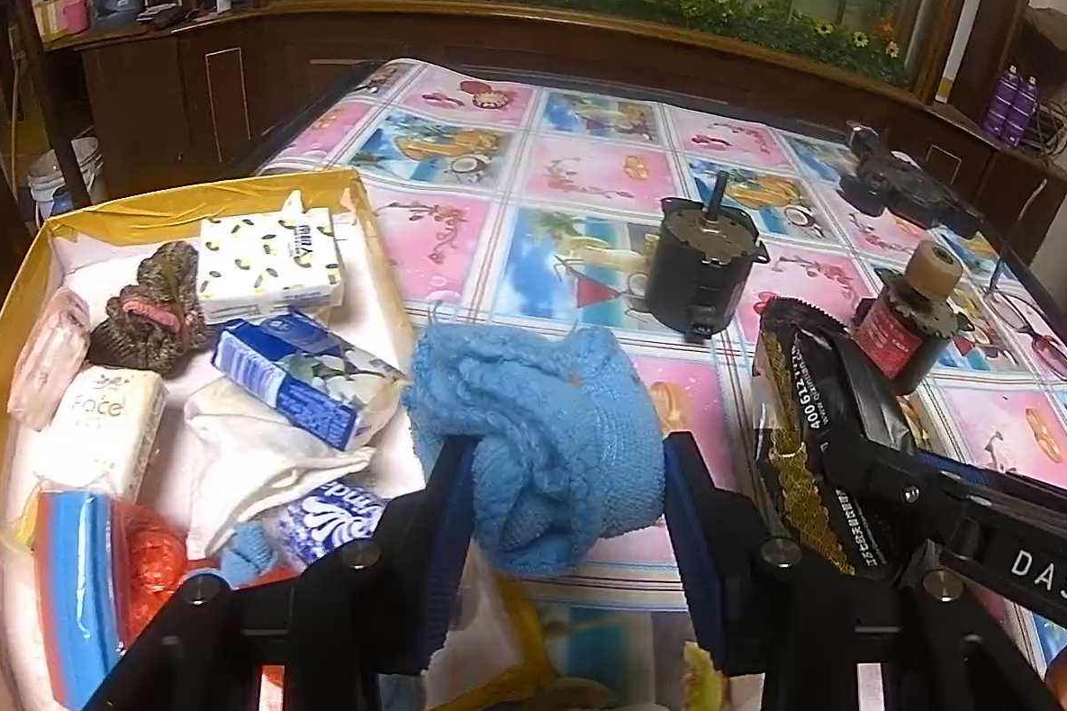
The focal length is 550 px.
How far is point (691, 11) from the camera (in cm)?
123.5
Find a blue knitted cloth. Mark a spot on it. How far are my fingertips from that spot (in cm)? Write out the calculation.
Where the fingertips would meet: pixel (569, 445), depth ≈ 13.1 cm
Blue knitted cloth: pixel (564, 416), depth ≈ 10.5 cm
Ahead = object depth - fingertip depth = 10.5 - 13.1 = -2.6 cm
Right of the fingertips ≈ -0.1 cm
Down from the fingertips ≈ -1.3 cm
Straight-line distance = √(ahead² + right² + down²) = √((-2.6)² + (-0.1)² + (-1.3)²) = 2.9 cm
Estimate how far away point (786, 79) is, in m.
1.232
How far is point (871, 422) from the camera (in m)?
0.169
